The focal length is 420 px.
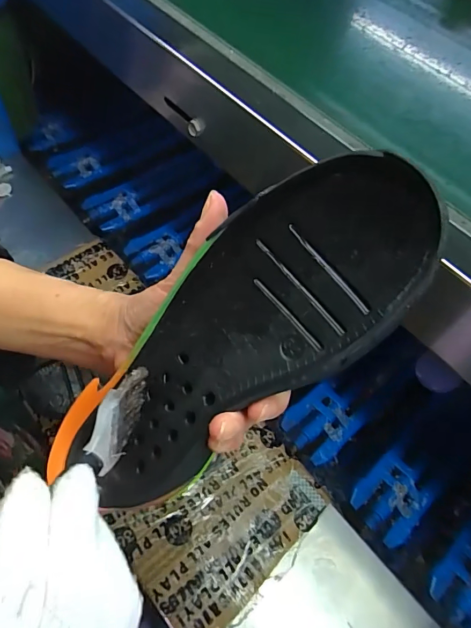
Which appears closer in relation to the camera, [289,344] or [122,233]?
[289,344]

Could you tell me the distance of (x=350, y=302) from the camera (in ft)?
0.64

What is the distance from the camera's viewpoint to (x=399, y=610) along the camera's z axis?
1.677 feet

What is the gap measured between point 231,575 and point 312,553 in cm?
10.6

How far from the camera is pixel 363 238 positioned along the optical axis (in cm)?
18.8

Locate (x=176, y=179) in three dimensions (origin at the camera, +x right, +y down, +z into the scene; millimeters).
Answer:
(-120, -276, 866)

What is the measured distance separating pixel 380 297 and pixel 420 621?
1.706 feet

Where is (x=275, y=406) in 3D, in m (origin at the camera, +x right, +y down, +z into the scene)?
(0.020, 0.047, 0.214)

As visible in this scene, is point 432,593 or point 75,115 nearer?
point 432,593

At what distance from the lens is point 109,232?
0.80 meters

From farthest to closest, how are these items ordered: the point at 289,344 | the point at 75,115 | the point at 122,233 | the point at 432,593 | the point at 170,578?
the point at 75,115, the point at 122,233, the point at 432,593, the point at 170,578, the point at 289,344

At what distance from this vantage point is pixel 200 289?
239mm

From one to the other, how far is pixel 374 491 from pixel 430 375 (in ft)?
0.71

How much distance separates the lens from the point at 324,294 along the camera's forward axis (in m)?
0.20

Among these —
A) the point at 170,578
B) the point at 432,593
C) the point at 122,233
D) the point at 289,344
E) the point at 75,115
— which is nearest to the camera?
the point at 289,344

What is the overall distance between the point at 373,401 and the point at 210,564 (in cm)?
35.5

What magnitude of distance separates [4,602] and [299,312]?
0.16m

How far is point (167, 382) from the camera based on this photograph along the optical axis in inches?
9.68

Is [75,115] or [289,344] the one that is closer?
[289,344]

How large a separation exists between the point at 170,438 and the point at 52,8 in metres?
0.54

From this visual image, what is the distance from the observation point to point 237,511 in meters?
0.54

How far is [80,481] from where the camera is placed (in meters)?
0.19

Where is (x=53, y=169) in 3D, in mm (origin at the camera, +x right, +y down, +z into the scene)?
(-368, -292, 853)
